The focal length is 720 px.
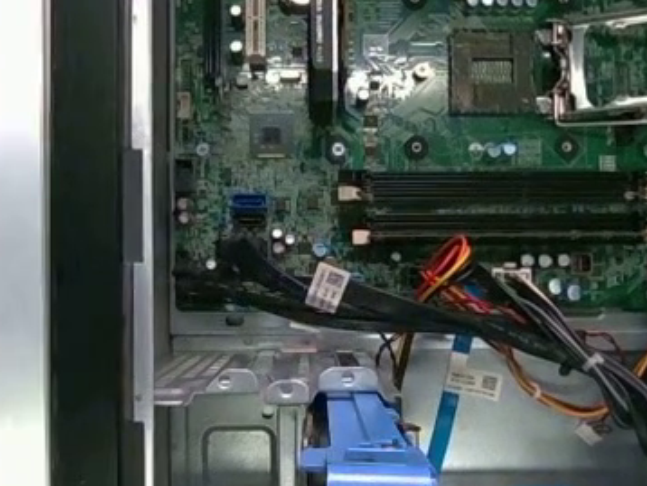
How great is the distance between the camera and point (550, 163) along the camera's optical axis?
36.0cm

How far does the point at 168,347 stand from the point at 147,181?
6.65 inches

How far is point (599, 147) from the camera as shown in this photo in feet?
1.19

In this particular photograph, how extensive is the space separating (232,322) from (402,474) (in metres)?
0.25

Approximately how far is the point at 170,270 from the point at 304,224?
69 millimetres

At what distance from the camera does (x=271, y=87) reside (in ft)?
1.18

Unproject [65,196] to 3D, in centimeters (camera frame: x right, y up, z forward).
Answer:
(-7.0, 1.3, 19.4)

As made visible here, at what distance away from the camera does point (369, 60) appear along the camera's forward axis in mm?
361

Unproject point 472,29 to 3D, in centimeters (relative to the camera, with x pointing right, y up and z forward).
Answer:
(7.4, 10.6, 36.2)

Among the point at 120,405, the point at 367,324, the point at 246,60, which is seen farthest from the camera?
the point at 246,60

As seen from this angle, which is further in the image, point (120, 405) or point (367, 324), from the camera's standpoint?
point (367, 324)

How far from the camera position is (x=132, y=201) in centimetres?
20.0

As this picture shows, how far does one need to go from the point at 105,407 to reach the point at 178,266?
0.15 meters

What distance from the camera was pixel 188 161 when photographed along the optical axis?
34.6 centimetres

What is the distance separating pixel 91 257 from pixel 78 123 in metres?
0.04

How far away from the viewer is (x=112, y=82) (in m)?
0.20

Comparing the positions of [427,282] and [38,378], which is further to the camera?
[38,378]

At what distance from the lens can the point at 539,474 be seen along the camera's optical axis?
1.210 ft

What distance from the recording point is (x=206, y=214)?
353 mm

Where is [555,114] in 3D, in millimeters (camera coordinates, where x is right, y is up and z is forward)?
(115, 63, 358)

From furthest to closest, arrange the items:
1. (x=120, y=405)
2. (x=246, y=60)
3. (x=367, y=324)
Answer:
(x=246, y=60) → (x=367, y=324) → (x=120, y=405)

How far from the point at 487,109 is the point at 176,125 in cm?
15.4
